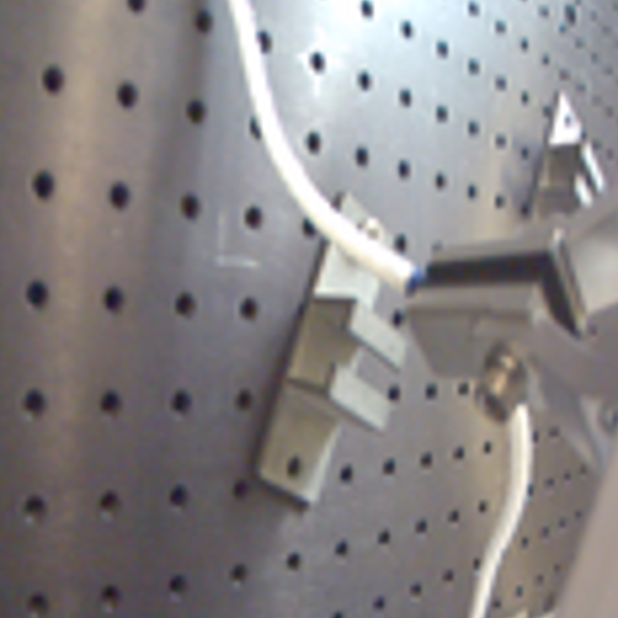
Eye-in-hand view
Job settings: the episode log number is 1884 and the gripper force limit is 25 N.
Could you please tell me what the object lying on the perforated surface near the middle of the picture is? It is a metal bracket with two raised tabs on one side.
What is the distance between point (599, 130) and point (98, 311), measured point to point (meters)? 0.355 m
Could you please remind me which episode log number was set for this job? The episode log number is 1884.
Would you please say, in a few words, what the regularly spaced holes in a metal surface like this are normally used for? Bolting or mounting parts in place
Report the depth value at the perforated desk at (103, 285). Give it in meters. 0.167 m
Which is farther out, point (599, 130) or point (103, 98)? point (599, 130)
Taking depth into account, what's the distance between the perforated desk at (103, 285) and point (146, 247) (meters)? 0.017 m
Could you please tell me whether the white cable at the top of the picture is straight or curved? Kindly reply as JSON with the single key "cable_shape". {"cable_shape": "curved"}
